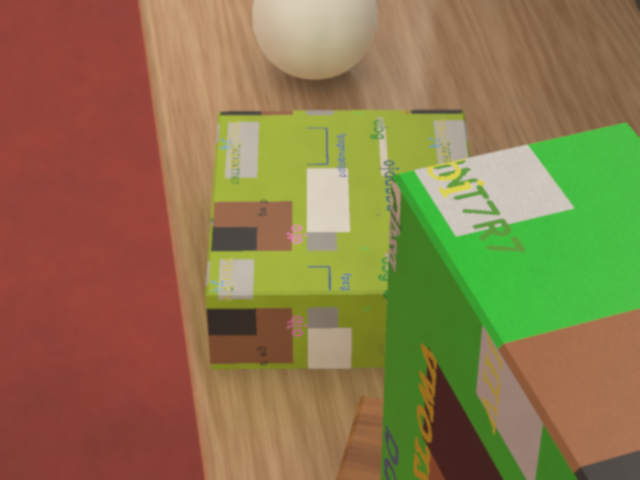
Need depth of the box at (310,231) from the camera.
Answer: Judging by eye, the box at (310,231) is 42.2 cm from the camera.
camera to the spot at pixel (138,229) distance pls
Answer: The spot at pixel (138,229) has a depth from the camera of 172.3 cm.
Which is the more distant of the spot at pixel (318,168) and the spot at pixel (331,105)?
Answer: Of the spot at pixel (318,168) and the spot at pixel (331,105), the more distant from the viewpoint is the spot at pixel (331,105).
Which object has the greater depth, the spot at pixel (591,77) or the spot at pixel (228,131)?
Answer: Of the pair the spot at pixel (591,77) and the spot at pixel (228,131), the one farther out is the spot at pixel (591,77).
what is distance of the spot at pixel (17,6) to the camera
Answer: Judging by eye, the spot at pixel (17,6) is 207.4 cm from the camera.
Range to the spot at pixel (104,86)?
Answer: Judging by eye, the spot at pixel (104,86) is 193.2 cm from the camera.
